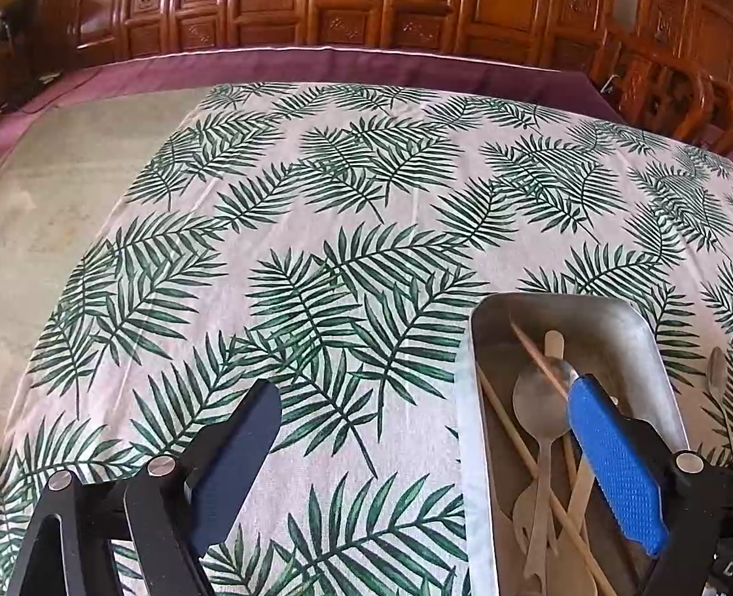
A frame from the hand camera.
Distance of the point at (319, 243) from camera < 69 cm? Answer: Yes
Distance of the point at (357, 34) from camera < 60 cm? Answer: No
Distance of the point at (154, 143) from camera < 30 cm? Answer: No
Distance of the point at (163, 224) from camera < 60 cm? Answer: Yes
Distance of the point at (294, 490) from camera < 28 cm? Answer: Yes
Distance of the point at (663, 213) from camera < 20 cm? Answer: No
